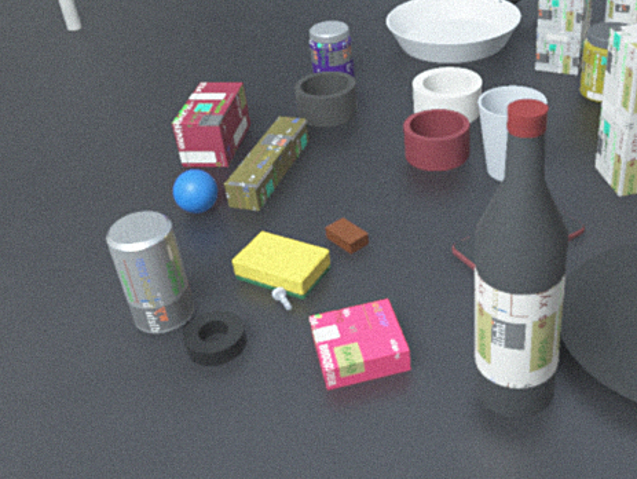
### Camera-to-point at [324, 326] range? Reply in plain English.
Around 31.6 inches.

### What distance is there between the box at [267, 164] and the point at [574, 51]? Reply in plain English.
Roughly 21.6 inches.

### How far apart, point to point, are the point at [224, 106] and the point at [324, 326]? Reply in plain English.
They're about 17.8 inches apart.

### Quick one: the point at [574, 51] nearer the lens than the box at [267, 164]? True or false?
False

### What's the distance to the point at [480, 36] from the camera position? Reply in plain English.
Roughly 55.2 inches from the viewpoint.

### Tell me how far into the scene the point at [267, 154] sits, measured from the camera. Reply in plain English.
The point at [267, 154] sits about 42.4 inches away.

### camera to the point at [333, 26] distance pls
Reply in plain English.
Looks like 49.7 inches.

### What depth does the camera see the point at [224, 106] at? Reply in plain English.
That's 44.5 inches.

